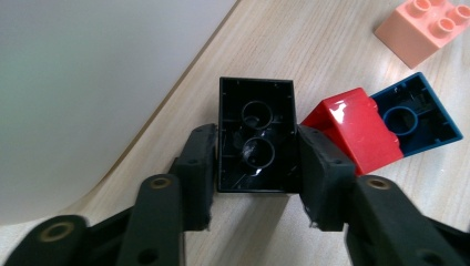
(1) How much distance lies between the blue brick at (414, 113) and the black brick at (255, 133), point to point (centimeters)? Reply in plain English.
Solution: Going straight from the blue brick at (414, 113) to the black brick at (255, 133) covers 7.0 cm.
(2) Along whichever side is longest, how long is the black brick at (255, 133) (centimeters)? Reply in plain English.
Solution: The longest visible dimension of the black brick at (255, 133) is 4.3 cm.
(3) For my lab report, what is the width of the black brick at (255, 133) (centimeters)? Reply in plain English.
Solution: To grasp the black brick at (255, 133), the gripper must open about 3.0 cm.
